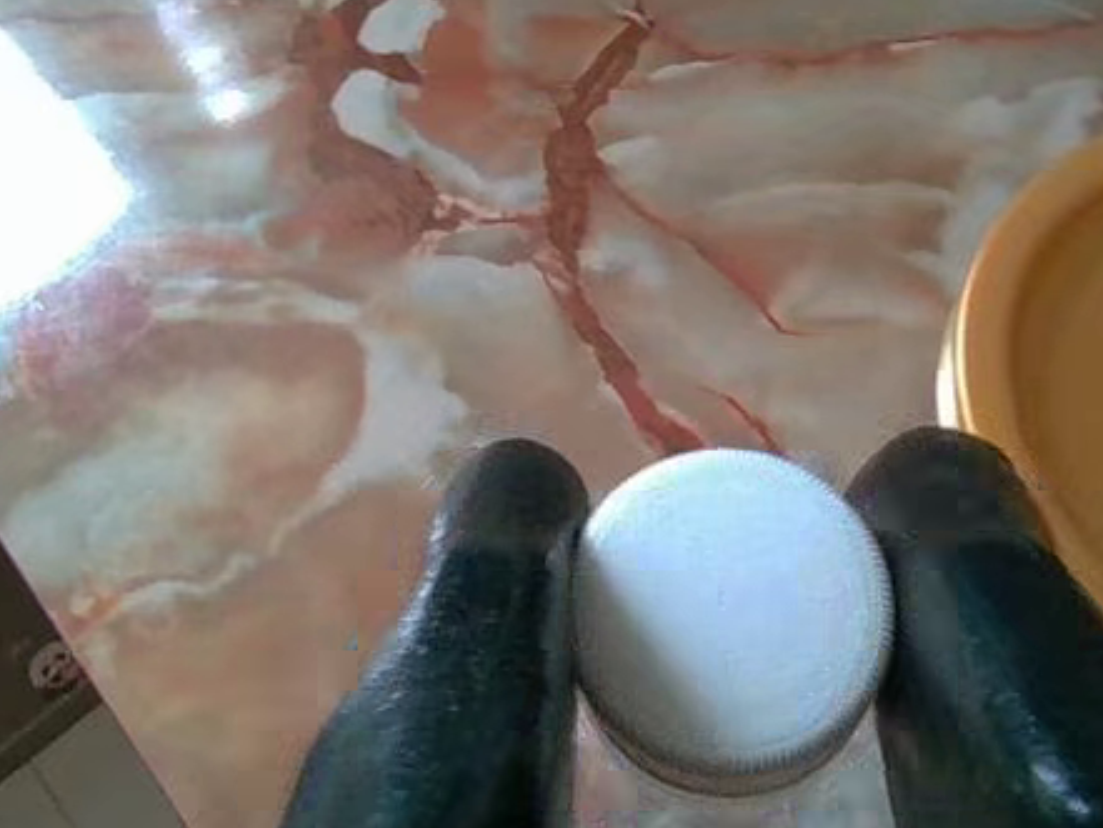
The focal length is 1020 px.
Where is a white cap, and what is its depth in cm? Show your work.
Pixel: (734, 601)
Edge pixels: (734, 451), (734, 791)
Span in pixels = 791 - 451 = 340 px
Physical span ≈ 2.9 cm
Distance = focal length · physical span / span in pixels = 1020 · 2.9 / 340 = 8.7 cm
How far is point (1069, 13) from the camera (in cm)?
29.4
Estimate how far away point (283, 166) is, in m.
0.280
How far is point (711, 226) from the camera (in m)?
0.264
